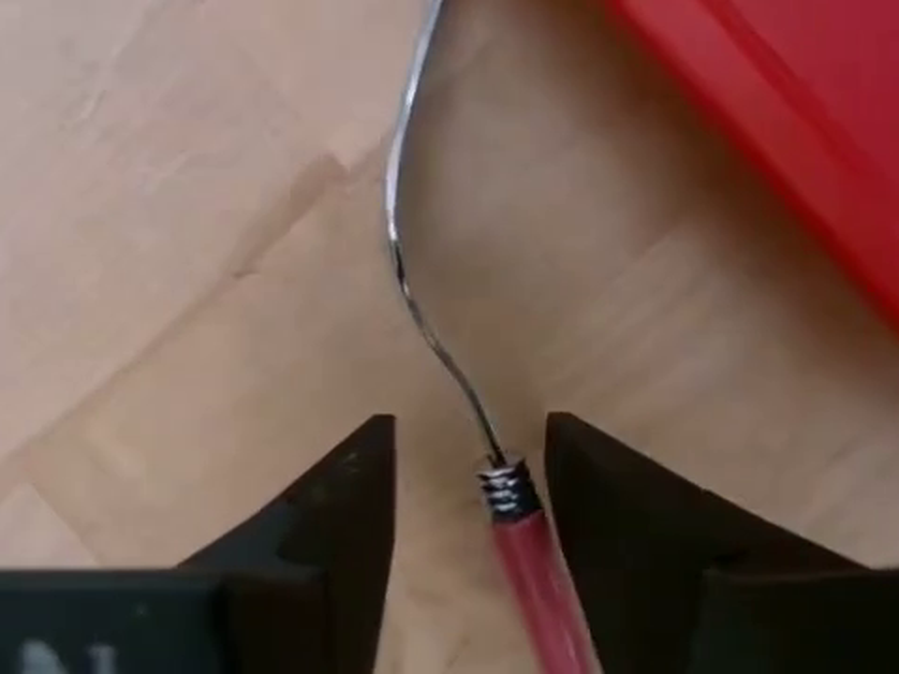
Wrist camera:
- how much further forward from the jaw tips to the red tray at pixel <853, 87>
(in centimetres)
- It's 1.1 centimetres.
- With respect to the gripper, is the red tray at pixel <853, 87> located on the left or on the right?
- I'd say right.
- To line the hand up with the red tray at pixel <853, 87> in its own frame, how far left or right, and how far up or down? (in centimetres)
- Move 6.2 centimetres right and 6.1 centimetres up.
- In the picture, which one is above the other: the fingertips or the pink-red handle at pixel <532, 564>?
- The fingertips appear above the pink-red handle at pixel <532, 564> in the picture.
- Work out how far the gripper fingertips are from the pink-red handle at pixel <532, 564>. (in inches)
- approx 0.9 inches
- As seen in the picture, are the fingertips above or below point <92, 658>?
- In the picture, the fingertips are above point <92, 658>.
